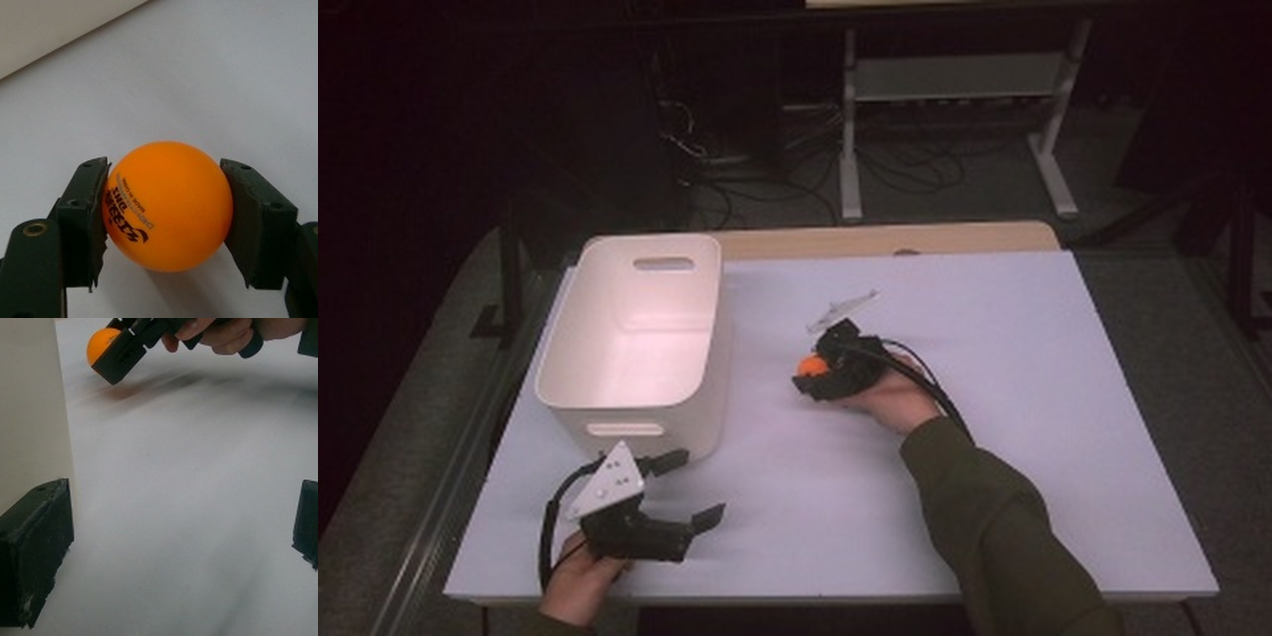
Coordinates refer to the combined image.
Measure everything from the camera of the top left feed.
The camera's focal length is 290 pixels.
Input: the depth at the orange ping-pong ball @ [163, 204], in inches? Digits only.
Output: 2.5
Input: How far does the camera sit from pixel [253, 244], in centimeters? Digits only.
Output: 6.9
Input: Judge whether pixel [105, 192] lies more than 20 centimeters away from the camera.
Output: no
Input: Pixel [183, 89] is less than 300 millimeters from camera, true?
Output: yes
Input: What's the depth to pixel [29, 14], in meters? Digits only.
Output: 0.136
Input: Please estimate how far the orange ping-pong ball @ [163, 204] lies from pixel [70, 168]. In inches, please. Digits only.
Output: 3.5
